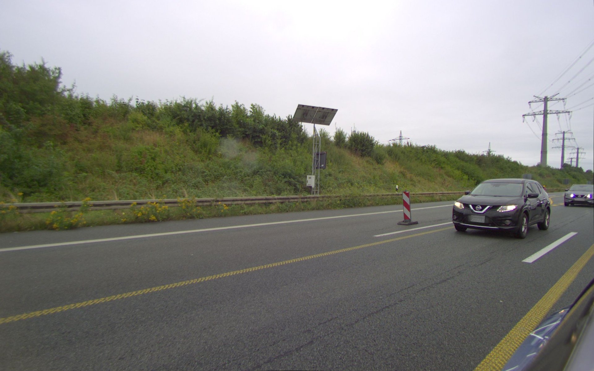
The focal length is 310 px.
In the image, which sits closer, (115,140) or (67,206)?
(67,206)

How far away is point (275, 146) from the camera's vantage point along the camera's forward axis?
26.5 metres

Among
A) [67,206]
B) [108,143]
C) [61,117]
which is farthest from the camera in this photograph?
[108,143]

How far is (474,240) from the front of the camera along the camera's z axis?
25.8 feet

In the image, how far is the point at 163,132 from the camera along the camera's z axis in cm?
2081

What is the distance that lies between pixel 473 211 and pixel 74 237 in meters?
10.9

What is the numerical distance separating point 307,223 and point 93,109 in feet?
52.1

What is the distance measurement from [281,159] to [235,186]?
6342mm

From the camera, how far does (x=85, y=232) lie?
28.5 ft

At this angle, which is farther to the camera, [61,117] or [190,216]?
[61,117]

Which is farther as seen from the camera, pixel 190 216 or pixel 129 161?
pixel 129 161

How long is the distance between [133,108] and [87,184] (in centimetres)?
865

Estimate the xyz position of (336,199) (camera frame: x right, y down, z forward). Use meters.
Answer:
(2.53, 1.00, 18.04)

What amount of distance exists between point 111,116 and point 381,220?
1837 centimetres

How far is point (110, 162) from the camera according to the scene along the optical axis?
1543 centimetres

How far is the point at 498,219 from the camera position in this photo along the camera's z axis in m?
8.46

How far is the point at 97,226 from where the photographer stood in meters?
9.80

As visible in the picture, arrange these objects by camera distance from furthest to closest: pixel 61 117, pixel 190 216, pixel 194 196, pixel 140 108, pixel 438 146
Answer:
pixel 438 146 → pixel 140 108 → pixel 61 117 → pixel 194 196 → pixel 190 216

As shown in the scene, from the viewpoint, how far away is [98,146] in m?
16.9

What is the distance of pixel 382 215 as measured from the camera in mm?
14230

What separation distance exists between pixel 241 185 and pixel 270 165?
503 cm

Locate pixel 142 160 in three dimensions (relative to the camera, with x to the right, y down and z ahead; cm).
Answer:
(-795, -110, 1617)

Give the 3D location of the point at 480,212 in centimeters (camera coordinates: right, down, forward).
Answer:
(533, 82, 871)
